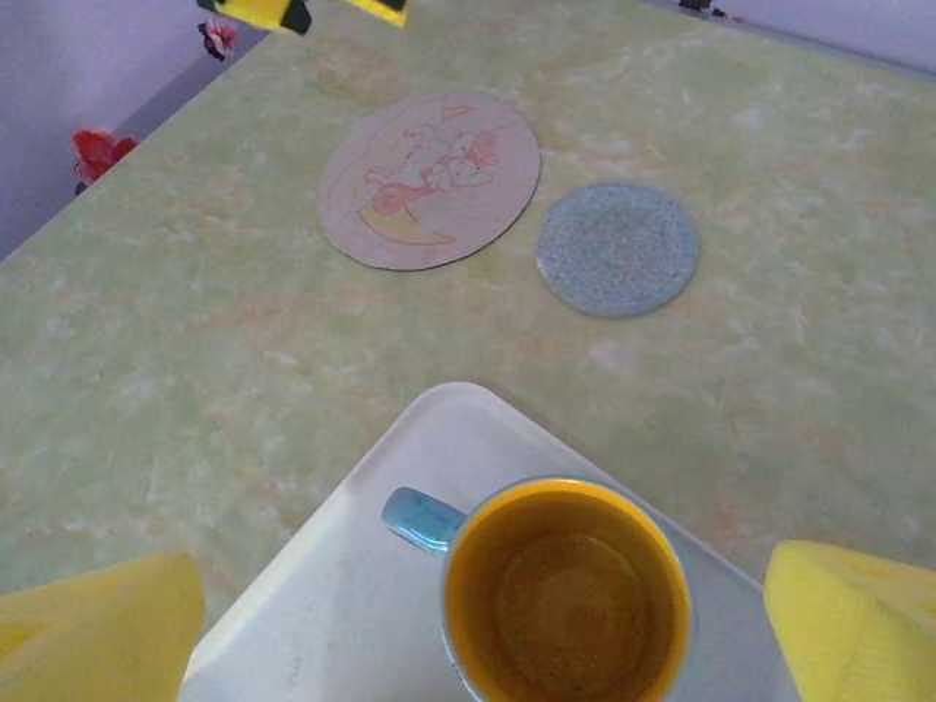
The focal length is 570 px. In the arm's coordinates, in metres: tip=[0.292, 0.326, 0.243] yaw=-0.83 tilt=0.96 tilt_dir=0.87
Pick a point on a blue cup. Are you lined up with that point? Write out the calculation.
Blue cup: at (568, 600)
Spot straight below the gripper: (562, 637)
Offset right in the picture ≈ 0.004 m
Offset up in the picture ≈ 0.016 m
Picture right, in the arm's axes = (cos(yaw), sin(yaw)) = (cos(-0.83), sin(-0.83)) = (0.675, -0.738)
Picture up, in the arm's axes = (-sin(yaw), cos(yaw)) = (0.738, 0.675)
Move = offset right × picture right + offset up × picture up = 0.004 × (0.675, -0.738) + 0.016 × (0.738, 0.675) = (0.015, 0.008) m
Target = tip + move = (0.292, 0.326) + (0.015, 0.008) = (0.307, 0.334) m
Length of the move = √(0.015² + 0.008²) = 0.017 m
Lined up (within 0.02 m)? 0.017 < 0.02, so yes
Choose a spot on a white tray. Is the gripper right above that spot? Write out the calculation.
White tray: at (322, 584)
Spot straight below the gripper: (562, 637)
Offset right in the picture ≈ -0.132 m
Offset up in the picture ≈ 0.030 m
Picture right, in the arm's axes = (cos(yaw), sin(yaw)) = (cos(-0.83), sin(-0.83)) = (0.675, -0.738)
Picture up, in the arm's axes = (-sin(yaw), cos(yaw)) = (0.738, 0.675)
Move = offset right × picture right + offset up × picture up = -0.132 × (0.675, -0.738) + 0.030 × (0.738, 0.675) = (-0.067, 0.118) m
Target = tip + move = (0.292, 0.326) + (-0.067, 0.118) = (0.225, 0.444) m
Length of the move = √((-0.067)² + 0.118²) = 0.136 m
Lined up (within 0.02 m)? 0.136 ≥ 0.02, so no
